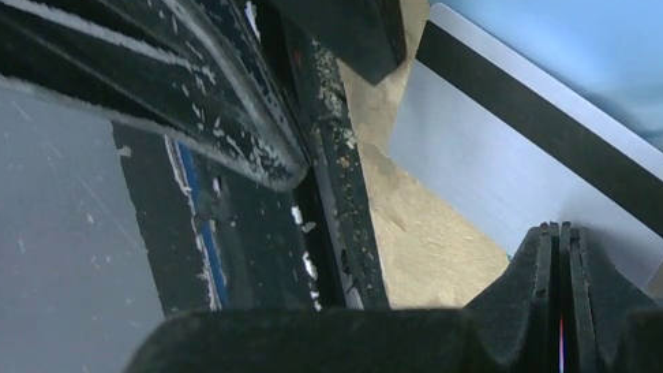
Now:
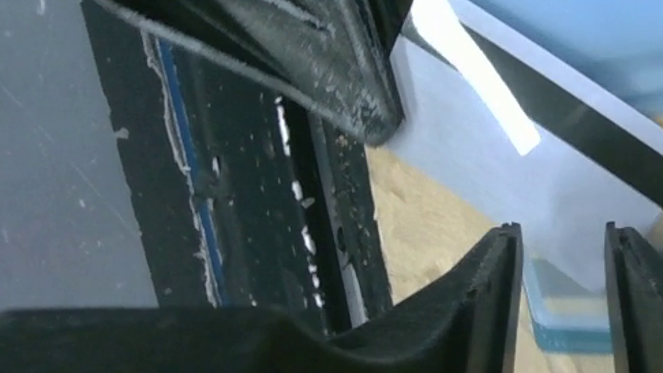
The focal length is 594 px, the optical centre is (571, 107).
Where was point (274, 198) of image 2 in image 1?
[275, 222]
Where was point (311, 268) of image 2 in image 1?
[313, 294]
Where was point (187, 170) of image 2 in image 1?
[188, 190]
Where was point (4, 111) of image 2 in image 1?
[14, 124]
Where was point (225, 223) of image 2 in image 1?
[228, 244]
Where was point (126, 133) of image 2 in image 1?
[128, 151]
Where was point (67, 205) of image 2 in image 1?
[76, 219]
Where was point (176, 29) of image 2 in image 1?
moved
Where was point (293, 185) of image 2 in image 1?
[293, 209]
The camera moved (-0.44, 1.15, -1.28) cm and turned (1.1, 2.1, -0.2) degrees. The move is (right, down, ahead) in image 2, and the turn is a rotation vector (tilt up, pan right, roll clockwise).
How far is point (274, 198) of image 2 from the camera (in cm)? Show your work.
Match in image 1: (275, 222)
Lens distortion: small
Corrected for the turn = (275, 222) rotated by (-1.1, -2.1, 0.2) degrees = (246, 235)
Parallax in y = 235 − 198 = 37 px
Pixels from centre = 235 − 107 = 128 px
Depth = (focal length × move down − pixels from centre × move ahead) / parallax = (594 × 1.15 − 128 × (-1.28)) / 37 = (683.1 − (-163.84)) / 37 = 846.94 / 37 = 22.9 cm
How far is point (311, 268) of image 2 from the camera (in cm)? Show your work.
Match in image 1: (313, 294)
Lens distortion: small
Corrected for the turn = (313, 294) rotated by (-1.1, -2.1, 0.2) degrees = (284, 309)
Parallax in y = 309 − 268 = 41 px
Pixels from centre = 309 − 107 = 202 px
Depth = (focal length × move down − pixels from centre × move ahead) / parallax = (594 × 1.15 − 202 × (-1.28)) / 41 = (683.1 − (-258.56)) / 41 = 941.66 / 41 = 23.0 cm
